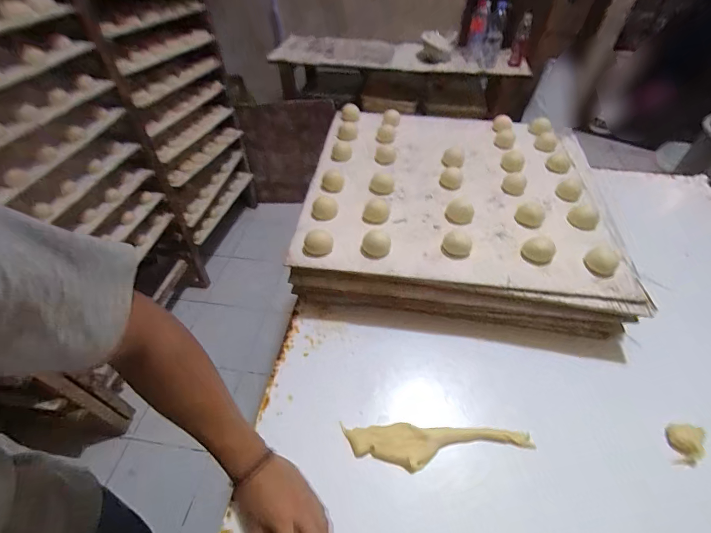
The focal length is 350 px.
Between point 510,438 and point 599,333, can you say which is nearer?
point 510,438

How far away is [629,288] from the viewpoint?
0.580 meters

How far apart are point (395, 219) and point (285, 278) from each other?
0.239m

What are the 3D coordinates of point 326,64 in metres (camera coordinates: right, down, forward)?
(-0.136, -0.938, 1.629)

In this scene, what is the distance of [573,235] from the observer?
67.7 centimetres

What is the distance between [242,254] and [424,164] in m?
0.483

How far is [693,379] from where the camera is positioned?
2.068 ft

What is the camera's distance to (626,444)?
25.66 inches

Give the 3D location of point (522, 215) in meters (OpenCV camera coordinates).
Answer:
(0.323, -0.099, 0.680)

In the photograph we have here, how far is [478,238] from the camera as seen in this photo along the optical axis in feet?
2.102

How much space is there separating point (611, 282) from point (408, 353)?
35.6cm

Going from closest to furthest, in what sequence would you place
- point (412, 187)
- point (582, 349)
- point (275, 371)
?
point (275, 371)
point (582, 349)
point (412, 187)

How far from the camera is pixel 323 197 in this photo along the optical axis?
69.8cm

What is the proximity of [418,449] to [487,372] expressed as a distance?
175 millimetres

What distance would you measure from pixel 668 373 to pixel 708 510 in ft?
0.699

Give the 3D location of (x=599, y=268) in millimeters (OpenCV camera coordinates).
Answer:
(416, 3, 599)

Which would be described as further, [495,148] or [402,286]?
[495,148]

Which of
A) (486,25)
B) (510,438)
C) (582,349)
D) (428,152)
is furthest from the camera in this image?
(486,25)

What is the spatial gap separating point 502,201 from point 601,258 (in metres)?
0.215

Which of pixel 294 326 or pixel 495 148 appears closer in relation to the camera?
pixel 294 326

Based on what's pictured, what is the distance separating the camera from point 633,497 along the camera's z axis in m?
0.613

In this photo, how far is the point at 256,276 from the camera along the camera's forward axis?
602 mm

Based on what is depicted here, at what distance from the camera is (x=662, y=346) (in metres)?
0.662
